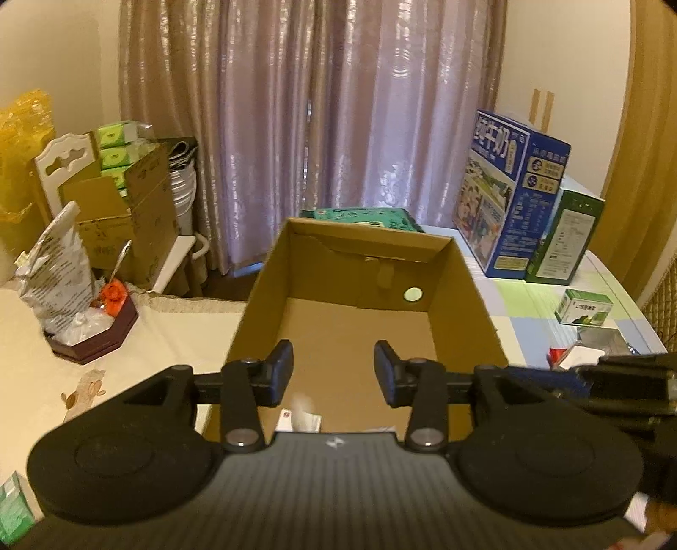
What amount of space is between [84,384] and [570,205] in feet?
3.388

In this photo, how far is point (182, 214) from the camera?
1.197 m

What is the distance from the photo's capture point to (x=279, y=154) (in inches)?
51.11

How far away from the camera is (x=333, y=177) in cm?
135.8

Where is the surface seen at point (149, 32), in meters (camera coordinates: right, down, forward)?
(-0.868, -1.107, 0.958)

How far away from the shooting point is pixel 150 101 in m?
1.173

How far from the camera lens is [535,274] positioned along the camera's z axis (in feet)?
1.644

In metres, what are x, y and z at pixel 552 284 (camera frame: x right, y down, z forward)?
(0.423, 0.029, 0.512)

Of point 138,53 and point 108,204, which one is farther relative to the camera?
point 138,53

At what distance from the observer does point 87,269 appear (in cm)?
65.4

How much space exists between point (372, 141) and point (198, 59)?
86.0 cm

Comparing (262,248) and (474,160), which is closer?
(474,160)

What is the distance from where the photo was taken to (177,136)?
125.0 cm

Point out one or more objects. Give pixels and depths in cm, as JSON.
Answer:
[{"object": "green foil packet", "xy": [367, 215], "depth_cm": 55.9}, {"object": "open brown cardboard box", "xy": [465, 304], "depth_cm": 30.2}, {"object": "tall blue milk carton", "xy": [508, 191], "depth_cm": 44.3}, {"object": "pastel checked tablecloth", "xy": [525, 304], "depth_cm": 46.0}, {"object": "green-and-white box", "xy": [565, 236], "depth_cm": 45.0}]

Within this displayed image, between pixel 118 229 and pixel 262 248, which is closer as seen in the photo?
pixel 118 229

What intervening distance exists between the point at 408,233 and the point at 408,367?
0.270m

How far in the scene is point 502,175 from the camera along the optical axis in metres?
0.457

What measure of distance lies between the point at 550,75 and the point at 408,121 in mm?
649
